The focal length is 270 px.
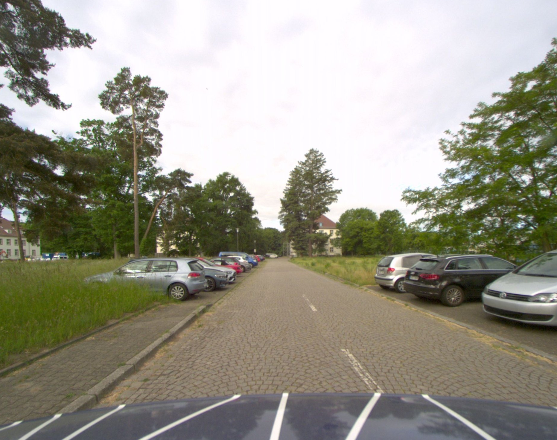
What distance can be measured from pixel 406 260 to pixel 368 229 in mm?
67445

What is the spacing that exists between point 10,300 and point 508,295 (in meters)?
9.34

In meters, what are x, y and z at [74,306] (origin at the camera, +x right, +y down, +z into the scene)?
(-4.21, 1.80, 5.55)

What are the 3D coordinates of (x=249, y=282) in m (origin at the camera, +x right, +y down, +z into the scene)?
(-1.77, 3.87, 16.37)

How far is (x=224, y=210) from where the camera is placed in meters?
80.2

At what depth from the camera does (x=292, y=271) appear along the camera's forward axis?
76.6ft

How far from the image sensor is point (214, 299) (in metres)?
10.1

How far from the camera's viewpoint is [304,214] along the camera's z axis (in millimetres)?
79723

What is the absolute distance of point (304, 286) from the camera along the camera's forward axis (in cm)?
1296

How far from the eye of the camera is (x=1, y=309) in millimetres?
4139

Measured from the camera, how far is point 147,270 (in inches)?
357

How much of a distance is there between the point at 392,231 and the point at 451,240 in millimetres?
54358

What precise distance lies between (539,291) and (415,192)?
33.8 feet

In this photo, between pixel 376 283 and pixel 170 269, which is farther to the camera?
pixel 376 283

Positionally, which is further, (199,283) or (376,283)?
(376,283)

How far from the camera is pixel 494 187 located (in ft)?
32.8

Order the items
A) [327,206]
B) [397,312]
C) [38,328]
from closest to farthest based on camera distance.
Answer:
[38,328] < [397,312] < [327,206]

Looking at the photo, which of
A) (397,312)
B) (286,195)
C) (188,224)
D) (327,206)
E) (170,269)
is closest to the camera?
(397,312)

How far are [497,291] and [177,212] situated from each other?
58994mm

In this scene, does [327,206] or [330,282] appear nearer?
[330,282]

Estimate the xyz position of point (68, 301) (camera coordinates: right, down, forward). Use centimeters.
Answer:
(-406, 159, 523)

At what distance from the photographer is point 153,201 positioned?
63691 millimetres

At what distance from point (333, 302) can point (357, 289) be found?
13.9 ft
